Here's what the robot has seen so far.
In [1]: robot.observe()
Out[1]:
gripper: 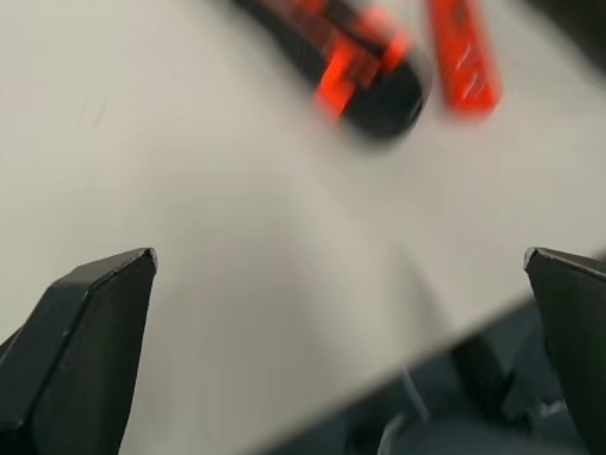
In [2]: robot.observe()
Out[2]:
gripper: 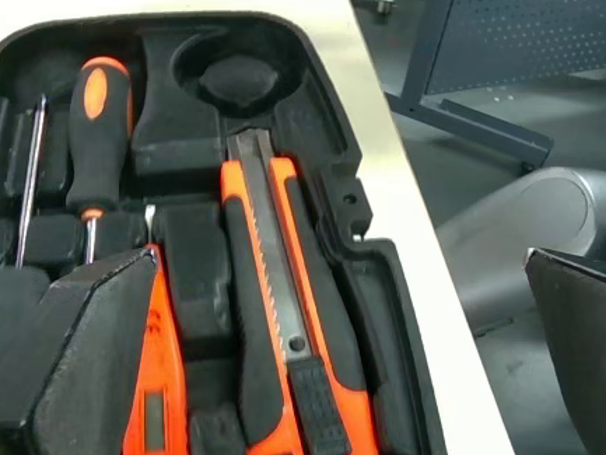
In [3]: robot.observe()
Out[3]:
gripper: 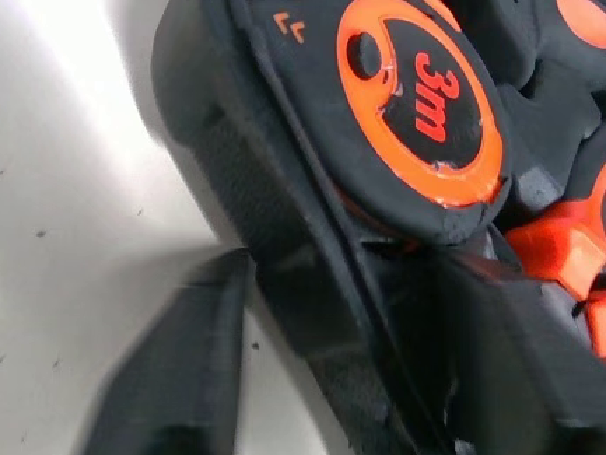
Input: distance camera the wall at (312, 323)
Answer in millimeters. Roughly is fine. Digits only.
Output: 97
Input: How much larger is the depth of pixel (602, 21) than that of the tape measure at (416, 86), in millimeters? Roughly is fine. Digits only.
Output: 59
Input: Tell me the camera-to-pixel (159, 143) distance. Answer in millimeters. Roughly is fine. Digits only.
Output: 103
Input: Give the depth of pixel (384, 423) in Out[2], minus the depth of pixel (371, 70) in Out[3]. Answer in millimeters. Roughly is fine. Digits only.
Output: 55
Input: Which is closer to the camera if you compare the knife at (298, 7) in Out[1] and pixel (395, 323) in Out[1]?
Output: pixel (395, 323) in Out[1]
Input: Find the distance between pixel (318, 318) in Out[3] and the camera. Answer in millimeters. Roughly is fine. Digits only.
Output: 95
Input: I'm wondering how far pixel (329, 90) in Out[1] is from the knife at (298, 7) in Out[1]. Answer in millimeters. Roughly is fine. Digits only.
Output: 33
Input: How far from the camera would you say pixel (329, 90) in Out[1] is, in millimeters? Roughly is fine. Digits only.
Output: 184
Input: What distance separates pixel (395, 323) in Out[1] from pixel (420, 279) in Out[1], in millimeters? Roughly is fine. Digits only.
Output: 17
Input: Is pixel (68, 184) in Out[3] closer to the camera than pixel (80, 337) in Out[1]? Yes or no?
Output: No
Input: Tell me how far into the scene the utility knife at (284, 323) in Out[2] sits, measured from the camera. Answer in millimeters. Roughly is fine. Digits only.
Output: 171
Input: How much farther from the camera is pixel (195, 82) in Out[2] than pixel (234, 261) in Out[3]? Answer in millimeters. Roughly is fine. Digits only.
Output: 145
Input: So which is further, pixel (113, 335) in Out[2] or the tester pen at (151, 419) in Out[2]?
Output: tester pen at (151, 419) in Out[2]
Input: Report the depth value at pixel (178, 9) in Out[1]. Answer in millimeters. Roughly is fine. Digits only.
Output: 201
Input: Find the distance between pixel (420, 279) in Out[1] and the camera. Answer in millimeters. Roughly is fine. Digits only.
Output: 172
